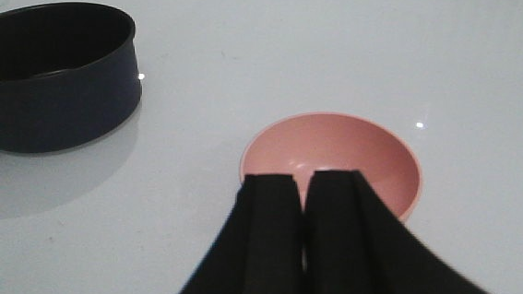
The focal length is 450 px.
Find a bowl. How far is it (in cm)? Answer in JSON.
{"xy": [302, 144], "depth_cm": 39.4}
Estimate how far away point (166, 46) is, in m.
0.611
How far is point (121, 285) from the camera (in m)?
0.316
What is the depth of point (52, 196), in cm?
38.4
